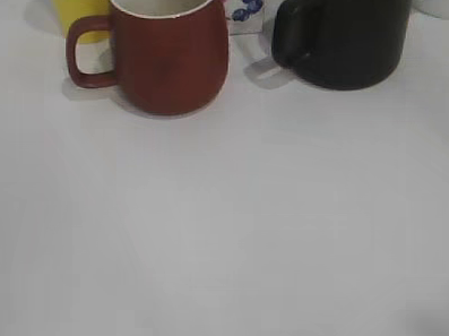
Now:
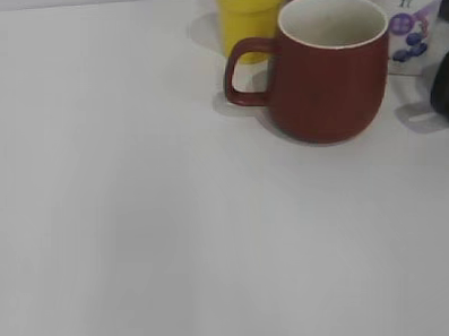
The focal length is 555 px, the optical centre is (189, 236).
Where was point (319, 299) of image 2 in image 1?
[202, 271]
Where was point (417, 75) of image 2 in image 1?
[259, 32]
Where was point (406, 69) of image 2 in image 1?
[247, 27]
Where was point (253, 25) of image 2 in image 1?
[88, 2]
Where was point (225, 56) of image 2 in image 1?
[64, 38]
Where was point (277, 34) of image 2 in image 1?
[111, 9]
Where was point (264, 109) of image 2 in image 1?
[116, 88]
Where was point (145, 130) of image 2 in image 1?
out of view
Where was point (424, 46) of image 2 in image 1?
[260, 3]
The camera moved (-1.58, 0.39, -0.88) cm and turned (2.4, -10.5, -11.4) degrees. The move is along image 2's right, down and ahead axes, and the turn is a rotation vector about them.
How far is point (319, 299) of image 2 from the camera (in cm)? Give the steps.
In image 1: (202, 271)
Lens distortion: small
Without the rotation = (202, 271) rotated by (-2.4, 10.5, 11.4) degrees = (295, 307)
Shift in x = 295 - 319 = -24 px
Pixels from centre = 295 - 189 = 106 px
Depth = (focal length * move right - pixels from centre * move ahead) / shift = (555 * (-1.58) - 106 * (-0.88)) / (-24) = (-876.9 - (-93.28)) / (-24) = -783.62 / (-24) = 32.7 cm
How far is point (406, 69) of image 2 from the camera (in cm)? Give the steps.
In image 1: (247, 27)
Lens distortion: small
Without the rotation = (247, 27) rotated by (-2.4, 10.5, 11.4) degrees = (391, 71)
Shift in x = 391 - 406 = -15 px
Pixels from centre = 391 - 189 = 202 px
Depth = (focal length * move right - pixels from centre * move ahead) / shift = (555 * (-1.58) - 202 * (-0.88)) / (-15) = (-876.9 - (-177.76)) / (-15) = -699.14 / (-15) = 46.6 cm
